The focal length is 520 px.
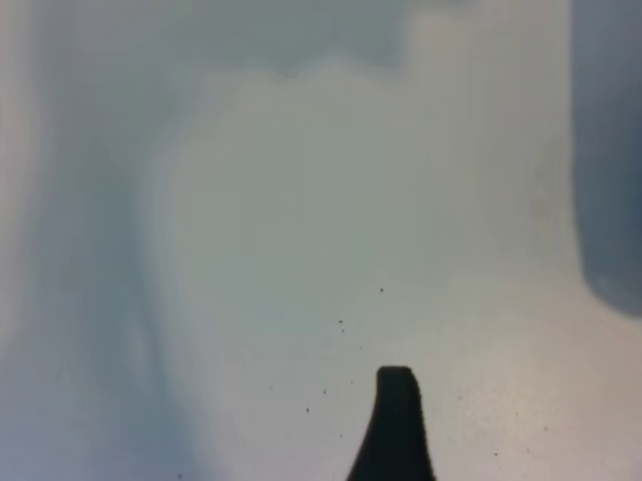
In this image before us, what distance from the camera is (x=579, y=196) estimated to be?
0.18m

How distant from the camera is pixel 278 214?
217mm

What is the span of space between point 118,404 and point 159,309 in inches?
2.32

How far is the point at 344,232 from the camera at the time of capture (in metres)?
0.21

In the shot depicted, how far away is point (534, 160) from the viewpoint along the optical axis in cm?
18.4

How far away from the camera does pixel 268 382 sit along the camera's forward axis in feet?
0.76

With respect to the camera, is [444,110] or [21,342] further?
[21,342]

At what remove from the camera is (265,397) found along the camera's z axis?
23.3 centimetres

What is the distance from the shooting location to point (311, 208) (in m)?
0.21

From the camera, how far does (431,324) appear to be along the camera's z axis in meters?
0.20

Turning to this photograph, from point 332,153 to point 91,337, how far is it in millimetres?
156

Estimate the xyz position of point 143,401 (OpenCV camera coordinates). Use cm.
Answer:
(-9.0, 8.6, 25.6)

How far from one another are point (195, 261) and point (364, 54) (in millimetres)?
115

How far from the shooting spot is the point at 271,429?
0.23 m

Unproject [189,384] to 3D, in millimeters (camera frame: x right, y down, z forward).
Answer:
(-65, 74, 245)

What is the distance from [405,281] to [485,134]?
0.06 meters

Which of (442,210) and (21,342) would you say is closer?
(442,210)

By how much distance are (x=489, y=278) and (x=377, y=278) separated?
0.04 m

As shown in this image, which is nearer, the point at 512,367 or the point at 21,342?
the point at 512,367

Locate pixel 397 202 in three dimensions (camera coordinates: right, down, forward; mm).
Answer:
(27, -9, 200)

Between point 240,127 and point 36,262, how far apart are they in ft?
0.43
